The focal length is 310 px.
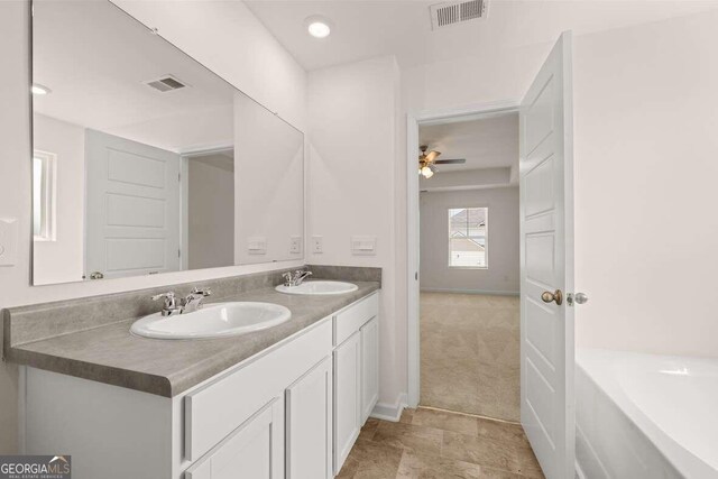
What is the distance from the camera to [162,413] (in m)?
0.66

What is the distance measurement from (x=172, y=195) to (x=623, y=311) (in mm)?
2448

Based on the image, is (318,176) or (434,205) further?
(434,205)

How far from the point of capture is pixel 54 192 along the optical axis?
3.03 feet

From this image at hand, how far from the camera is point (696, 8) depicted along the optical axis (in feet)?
5.48

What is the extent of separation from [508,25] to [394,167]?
1035 mm

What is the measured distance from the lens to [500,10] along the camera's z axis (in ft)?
5.62

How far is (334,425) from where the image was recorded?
142 cm

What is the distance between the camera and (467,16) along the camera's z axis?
1.75 metres

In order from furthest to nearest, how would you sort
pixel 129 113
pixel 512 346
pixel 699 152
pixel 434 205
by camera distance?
pixel 434 205
pixel 512 346
pixel 699 152
pixel 129 113

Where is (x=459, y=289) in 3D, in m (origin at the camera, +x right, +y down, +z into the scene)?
(2.20, 1.11, 6.86)

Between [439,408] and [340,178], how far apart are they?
1732 mm

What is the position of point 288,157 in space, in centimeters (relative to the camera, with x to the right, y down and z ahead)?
(-47, -55, 210)

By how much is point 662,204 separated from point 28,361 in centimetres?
276

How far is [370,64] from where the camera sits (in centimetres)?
214

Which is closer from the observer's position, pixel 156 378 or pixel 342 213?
pixel 156 378

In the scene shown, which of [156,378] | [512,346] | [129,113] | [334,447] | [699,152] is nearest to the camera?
[156,378]

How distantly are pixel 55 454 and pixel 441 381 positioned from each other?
2330mm

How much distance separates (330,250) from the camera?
7.30 ft

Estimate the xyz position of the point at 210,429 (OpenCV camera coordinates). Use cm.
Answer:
(-35, 44, 73)

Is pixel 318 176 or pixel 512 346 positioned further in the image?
pixel 512 346

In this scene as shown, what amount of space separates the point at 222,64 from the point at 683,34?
8.15ft

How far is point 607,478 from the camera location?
1.26 metres
